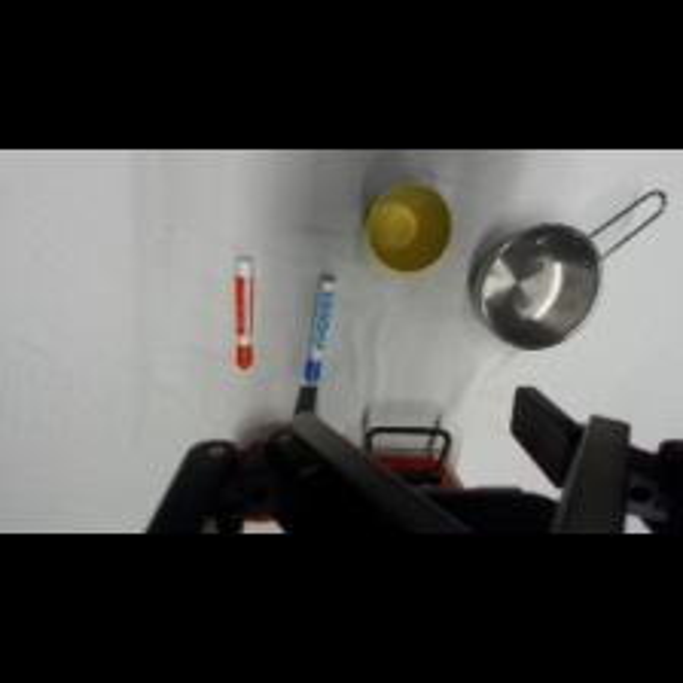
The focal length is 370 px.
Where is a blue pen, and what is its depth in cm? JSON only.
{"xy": [324, 294], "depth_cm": 42.2}
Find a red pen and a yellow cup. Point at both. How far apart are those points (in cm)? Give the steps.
Red pen: at (245, 269), depth ~ 40.9 cm
Yellow cup: at (410, 227), depth ~ 41.4 cm
Offset in the image plane ~ 19.0 cm
Depth offset = 41.4 - 40.9 = 0.5 cm
Straight-line distance = sqrt(offset in the image plane**2 + depth offset**2) = sqrt(19.0**2 + 0.5**2) = 19.0 cm
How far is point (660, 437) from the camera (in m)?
0.533
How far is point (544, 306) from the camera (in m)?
0.452
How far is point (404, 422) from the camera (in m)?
0.492
